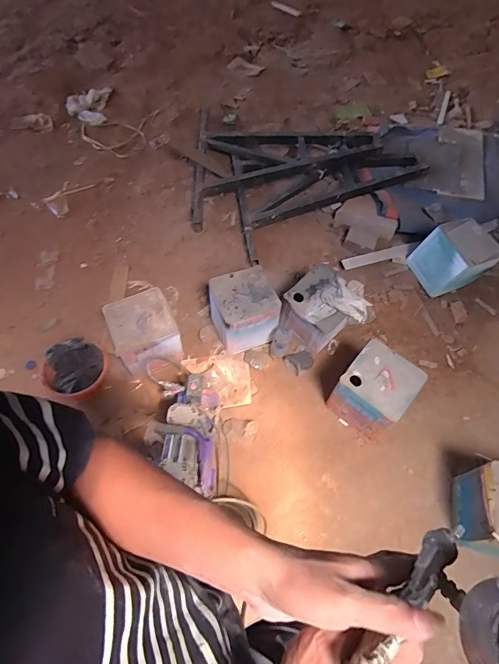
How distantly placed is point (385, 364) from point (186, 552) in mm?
1202

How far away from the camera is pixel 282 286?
1812mm

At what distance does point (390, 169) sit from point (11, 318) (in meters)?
2.011

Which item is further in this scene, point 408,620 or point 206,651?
point 206,651

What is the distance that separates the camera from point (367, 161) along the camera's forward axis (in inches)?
77.57

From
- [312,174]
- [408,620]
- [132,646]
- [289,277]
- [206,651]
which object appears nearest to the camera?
[408,620]

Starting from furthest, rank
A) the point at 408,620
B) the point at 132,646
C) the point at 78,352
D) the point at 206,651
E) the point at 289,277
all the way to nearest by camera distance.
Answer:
1. the point at 289,277
2. the point at 78,352
3. the point at 206,651
4. the point at 132,646
5. the point at 408,620

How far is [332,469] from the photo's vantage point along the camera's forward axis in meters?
1.453

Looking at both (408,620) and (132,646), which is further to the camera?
(132,646)

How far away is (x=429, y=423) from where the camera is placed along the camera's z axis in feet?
5.037

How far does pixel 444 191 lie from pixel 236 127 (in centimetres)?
128.4

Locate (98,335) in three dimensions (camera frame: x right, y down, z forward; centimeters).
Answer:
(-66.0, 1.0, 167.5)

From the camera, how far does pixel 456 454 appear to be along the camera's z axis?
58.06 inches

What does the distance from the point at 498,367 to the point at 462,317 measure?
0.841 feet

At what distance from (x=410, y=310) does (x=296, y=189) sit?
87.8 centimetres

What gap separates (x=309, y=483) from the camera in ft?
4.689

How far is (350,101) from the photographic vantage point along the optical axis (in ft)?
7.906

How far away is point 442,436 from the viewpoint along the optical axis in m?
1.513

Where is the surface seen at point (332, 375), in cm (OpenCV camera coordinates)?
(34.8, 17.7, 164.8)

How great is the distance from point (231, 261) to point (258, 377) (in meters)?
0.631

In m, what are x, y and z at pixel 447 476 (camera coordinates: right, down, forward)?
(0.710, 0.512, 1.437)

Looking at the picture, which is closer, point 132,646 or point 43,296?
point 132,646

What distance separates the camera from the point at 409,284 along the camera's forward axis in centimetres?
183.1
